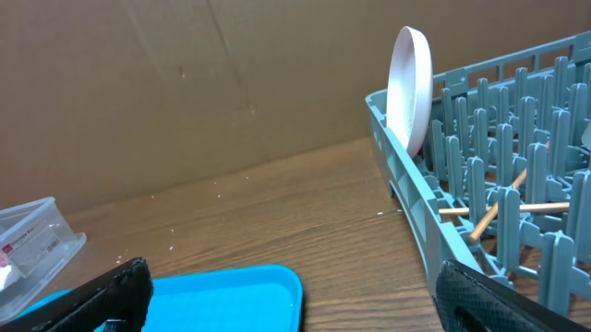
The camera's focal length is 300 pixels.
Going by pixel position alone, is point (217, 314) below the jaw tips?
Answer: yes
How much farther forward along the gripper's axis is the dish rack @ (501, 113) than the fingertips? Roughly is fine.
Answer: 34 centimetres
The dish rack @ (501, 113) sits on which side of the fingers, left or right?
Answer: right
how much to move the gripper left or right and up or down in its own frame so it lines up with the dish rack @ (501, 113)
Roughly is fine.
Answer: right 29 centimetres, then down 4 centimetres
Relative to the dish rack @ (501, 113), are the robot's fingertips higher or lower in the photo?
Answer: lower
